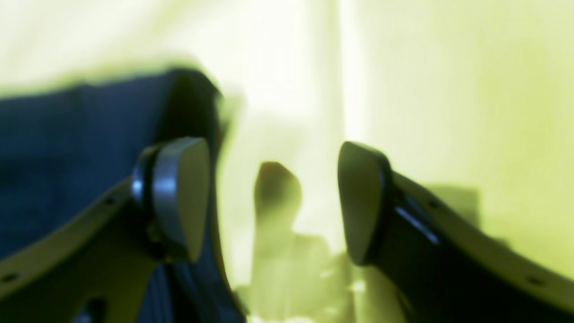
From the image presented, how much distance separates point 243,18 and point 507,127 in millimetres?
175

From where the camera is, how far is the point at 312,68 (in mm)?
189

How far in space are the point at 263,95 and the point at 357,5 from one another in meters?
0.082

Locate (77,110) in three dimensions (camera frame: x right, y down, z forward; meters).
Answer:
(-0.123, -0.030, 0.166)

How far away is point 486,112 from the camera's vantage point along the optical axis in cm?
18.1

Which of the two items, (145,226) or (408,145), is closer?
(145,226)

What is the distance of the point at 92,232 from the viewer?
0.210 ft

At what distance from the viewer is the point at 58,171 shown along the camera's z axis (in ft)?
0.552

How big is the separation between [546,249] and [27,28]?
14.73 inches

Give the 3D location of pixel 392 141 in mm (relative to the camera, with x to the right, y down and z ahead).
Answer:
(63, -12, 182)

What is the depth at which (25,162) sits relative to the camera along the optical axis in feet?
0.548

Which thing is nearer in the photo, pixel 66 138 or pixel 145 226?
pixel 145 226

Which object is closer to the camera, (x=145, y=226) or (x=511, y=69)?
(x=145, y=226)

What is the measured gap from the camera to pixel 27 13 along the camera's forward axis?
21.2 centimetres

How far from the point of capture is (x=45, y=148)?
16.7cm

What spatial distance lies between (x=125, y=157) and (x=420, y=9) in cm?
19.9

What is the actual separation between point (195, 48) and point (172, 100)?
5.5 cm

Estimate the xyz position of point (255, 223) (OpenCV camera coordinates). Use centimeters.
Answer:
(-2.0, 3.9, 18.2)

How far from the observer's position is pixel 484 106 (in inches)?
7.15

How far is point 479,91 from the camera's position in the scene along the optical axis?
7.20 inches

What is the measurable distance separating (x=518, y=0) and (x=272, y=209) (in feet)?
0.641
